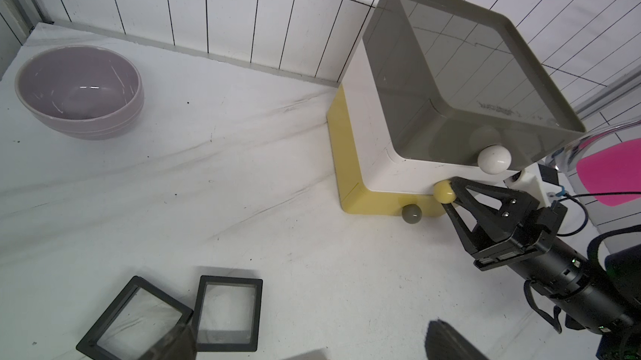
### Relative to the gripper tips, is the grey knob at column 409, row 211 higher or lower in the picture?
In the picture, the grey knob at column 409, row 211 appears higher than the gripper tips.

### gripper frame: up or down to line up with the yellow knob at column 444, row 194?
In the gripper frame, the vertical direction toward the yellow knob at column 444, row 194 is down.

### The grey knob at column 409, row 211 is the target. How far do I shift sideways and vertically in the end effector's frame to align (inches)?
To line the gripper up with the grey knob at column 409, row 211 in its own frame, it should move 6.2 in right and 4.2 in down.

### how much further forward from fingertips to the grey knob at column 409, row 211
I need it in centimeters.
In the gripper's forward direction, the gap from the tips to the grey knob at column 409, row 211 measures 25.6 cm.

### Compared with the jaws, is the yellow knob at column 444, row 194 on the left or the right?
The lateral correction needed for the yellow knob at column 444, row 194 is to the right.

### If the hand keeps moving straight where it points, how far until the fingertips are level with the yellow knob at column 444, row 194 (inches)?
Depth-wise, along the approach, the yellow knob at column 444, row 194 lies in front of the fingers by 8.4 in.

